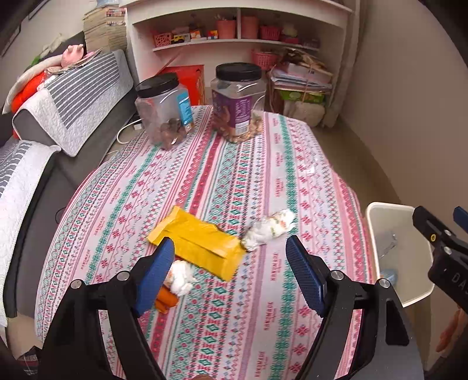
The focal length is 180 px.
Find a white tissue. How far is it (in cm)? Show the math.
Position in the image: (267, 229)
Endpoints: (262, 218), (273, 238)
Size in pixels = sqrt((273 - 262)^2 + (238 - 218)^2) = 23 px
True size: about 3.2 cm
Depth = focal length * true size / size in pixels = 180 * 3.2 / 23 = 25.0 cm
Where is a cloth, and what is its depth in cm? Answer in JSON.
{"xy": [251, 326], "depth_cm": 18.3}
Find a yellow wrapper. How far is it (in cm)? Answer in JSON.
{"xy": [213, 250], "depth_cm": 23.2}
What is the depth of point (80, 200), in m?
0.303
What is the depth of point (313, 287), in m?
0.069
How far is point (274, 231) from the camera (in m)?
0.234
